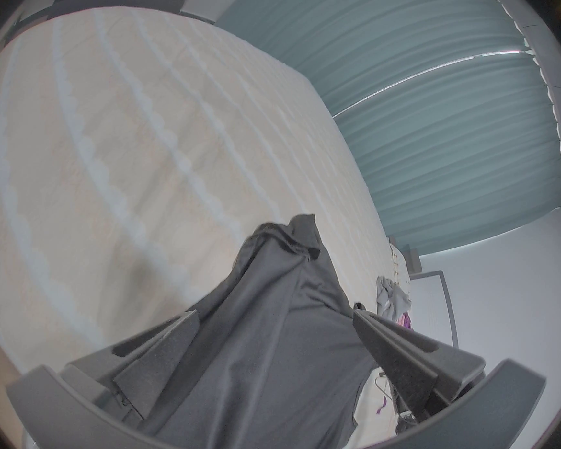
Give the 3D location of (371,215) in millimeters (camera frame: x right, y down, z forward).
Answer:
(539, -59, 923)

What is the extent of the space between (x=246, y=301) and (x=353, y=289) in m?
0.336

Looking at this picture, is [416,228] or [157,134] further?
[416,228]

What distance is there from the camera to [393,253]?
1.286 m

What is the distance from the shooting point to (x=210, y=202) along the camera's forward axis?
0.163 m

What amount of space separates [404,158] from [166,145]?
64.84 inches

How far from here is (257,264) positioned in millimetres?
172

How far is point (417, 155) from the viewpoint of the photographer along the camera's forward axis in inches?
44.36

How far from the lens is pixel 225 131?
0.208 meters

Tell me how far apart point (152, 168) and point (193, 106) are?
0.373 ft

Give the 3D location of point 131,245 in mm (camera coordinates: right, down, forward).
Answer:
(-112, 14, 99)

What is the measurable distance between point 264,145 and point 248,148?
0.145 feet

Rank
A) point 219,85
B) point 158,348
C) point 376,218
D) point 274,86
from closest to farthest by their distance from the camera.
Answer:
point 158,348 < point 219,85 < point 274,86 < point 376,218

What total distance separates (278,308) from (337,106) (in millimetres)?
1560

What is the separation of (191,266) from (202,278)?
1.4 centimetres

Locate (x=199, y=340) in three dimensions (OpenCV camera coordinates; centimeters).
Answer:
(-6.6, 9.3, 10.8)

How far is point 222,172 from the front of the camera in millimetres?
186

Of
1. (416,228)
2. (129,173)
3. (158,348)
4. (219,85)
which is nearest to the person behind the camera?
(158,348)

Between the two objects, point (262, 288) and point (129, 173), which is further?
point (262, 288)

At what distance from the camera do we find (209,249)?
14.8 cm

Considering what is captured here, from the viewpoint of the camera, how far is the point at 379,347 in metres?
0.060

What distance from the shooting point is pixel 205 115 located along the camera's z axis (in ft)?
0.614
